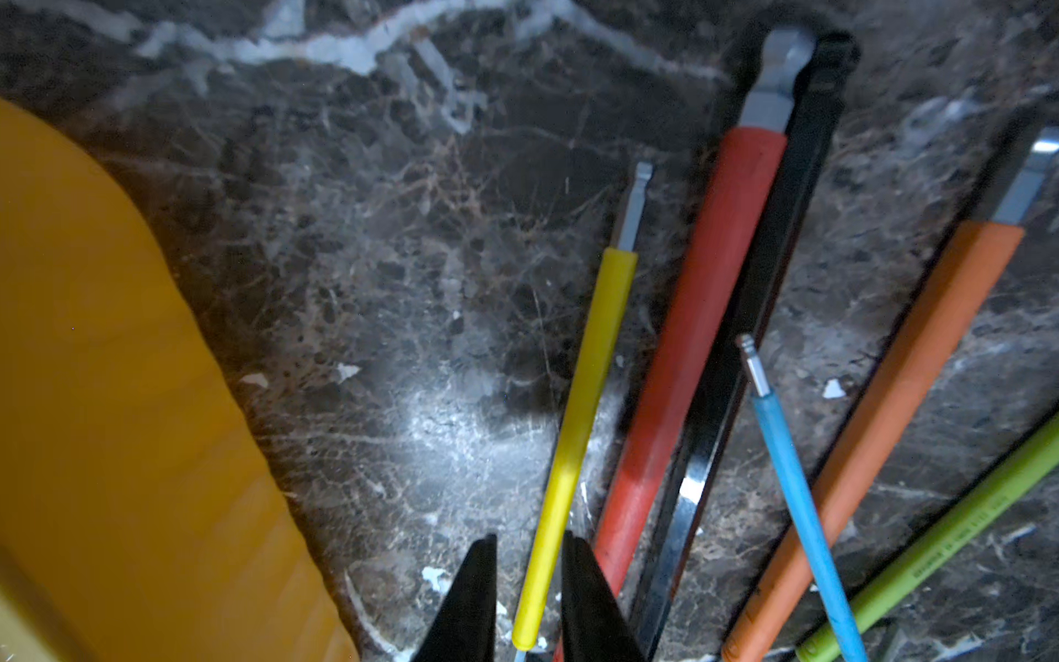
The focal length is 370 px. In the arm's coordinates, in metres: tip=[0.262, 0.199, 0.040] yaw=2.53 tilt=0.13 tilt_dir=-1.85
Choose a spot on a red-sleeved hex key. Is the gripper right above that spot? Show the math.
Red-sleeved hex key: pixel (687, 343)
Going straight down, the gripper lands at: (530, 465)
Gap right in the image ≈ 0.043 m
Gap up in the image ≈ 0.045 m
Image right, in the arm's axes = (cos(yaw), sin(yaw)) = (cos(2.53), sin(2.53)) = (-0.819, 0.574)
Image up, in the arm's axes = (-sin(yaw), cos(yaw)) = (-0.574, -0.819)
Move = gap right × image right + gap up × image up = 0.043 × (-0.819, 0.574) + 0.045 × (-0.574, -0.819) = (-0.061, -0.012) m
New position = tip + move = (0.262, 0.199) + (-0.061, -0.012) = (0.201, 0.187) m
Distance to move = √((-0.061)² + (-0.012)²) = 0.062 m
Lined up (within 0.02 m)? 0.062 ≥ 0.02, so no
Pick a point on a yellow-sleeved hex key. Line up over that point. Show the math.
Yellow-sleeved hex key: pixel (579, 412)
Going straight down, the gripper lands at: (530, 465)
Gap right in the image ≈ 0.015 m
Gap up in the image ≈ 0.024 m
Image right, in the arm's axes = (cos(yaw), sin(yaw)) = (cos(2.53), sin(2.53)) = (-0.819, 0.574)
Image up, in the arm's axes = (-sin(yaw), cos(yaw)) = (-0.574, -0.819)
Move = gap right × image right + gap up × image up = 0.015 × (-0.819, 0.574) + 0.024 × (-0.574, -0.819) = (-0.026, -0.011) m
New position = tip + move = (0.262, 0.199) + (-0.026, -0.011) = (0.236, 0.188) m
Distance to move = √((-0.026)² + (-0.011)²) = 0.028 m
Lined up to begin with (within 0.02 m)? 0.028 ≥ 0.02, so no
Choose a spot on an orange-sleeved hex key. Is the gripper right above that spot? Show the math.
Orange-sleeved hex key: pixel (893, 401)
Going straight down, the gripper lands at: (530, 465)
Gap right in the image ≈ 0.103 m
Gap up in the image ≈ 0.029 m
Image right, in the arm's axes = (cos(yaw), sin(yaw)) = (cos(2.53), sin(2.53)) = (-0.819, 0.574)
Image up, in the arm's axes = (-sin(yaw), cos(yaw)) = (-0.574, -0.819)
Move = gap right × image right + gap up × image up = 0.103 × (-0.819, 0.574) + 0.029 × (-0.574, -0.819) = (-0.101, 0.035) m
New position = tip + move = (0.262, 0.199) + (-0.101, 0.035) = (0.161, 0.234) m
Distance to move = √((-0.101)² + 0.035²) = 0.107 m
Lined up (within 0.02 m)? 0.107 ≥ 0.02, so no
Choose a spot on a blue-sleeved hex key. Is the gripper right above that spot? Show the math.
Blue-sleeved hex key: pixel (796, 475)
Going straight down, the gripper lands at: (530, 465)
Gap right in the image ≈ 0.078 m
Gap up in the image ≈ 0.009 m (measured in the arm's xy plane; from this camera angle, the point appears below the landing spot)
Image right, in the arm's axes = (cos(yaw), sin(yaw)) = (cos(2.53), sin(2.53)) = (-0.819, 0.574)
Image up, in the arm's axes = (-sin(yaw), cos(yaw)) = (-0.574, -0.819)
Move = gap right × image right + gap up × image up = 0.078 × (-0.819, 0.574) + 0.009 × (-0.574, -0.819) = (-0.069, 0.037) m
New position = tip + move = (0.262, 0.199) + (-0.069, 0.037) = (0.193, 0.236) m
Distance to move = √((-0.069)² + 0.037²) = 0.078 m
Lined up (within 0.02 m)? 0.078 ≥ 0.02, so no
